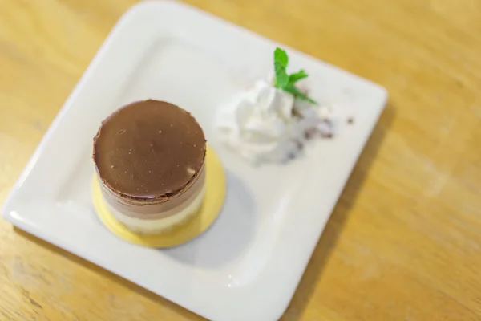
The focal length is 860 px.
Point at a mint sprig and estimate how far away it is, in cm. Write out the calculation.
Position in the image: (288, 79)
Opposite edges: (274, 50), (313, 103)
Size in pixels = sqrt((313 - 274)^2 + (103 - 50)^2) = 66 px
Actual size: about 3.9 cm
Depth = focal length * actual size / size in pixels = 860 * 3.9 / 66 = 50.8 cm
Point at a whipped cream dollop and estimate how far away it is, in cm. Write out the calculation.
Position in the image: (271, 123)
Opposite edges: (217, 124), (332, 122)
Size in pixels = sqrt((332 - 217)^2 + (124 - 122)^2) = 115 px
Actual size: about 7.1 cm
Depth = focal length * actual size / size in pixels = 860 * 7.1 / 115 = 53.1 cm
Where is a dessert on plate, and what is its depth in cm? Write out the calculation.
Position in the image: (151, 165)
Opposite edges: (144, 101), (157, 233)
Size in pixels = sqrt((157 - 144)^2 + (233 - 101)^2) = 133 px
Actual size: about 7.3 cm
Depth = focal length * actual size / size in pixels = 860 * 7.3 / 133 = 47.2 cm
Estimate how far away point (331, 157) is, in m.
0.534
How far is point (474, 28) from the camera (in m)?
0.585
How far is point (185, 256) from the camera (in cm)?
51.0
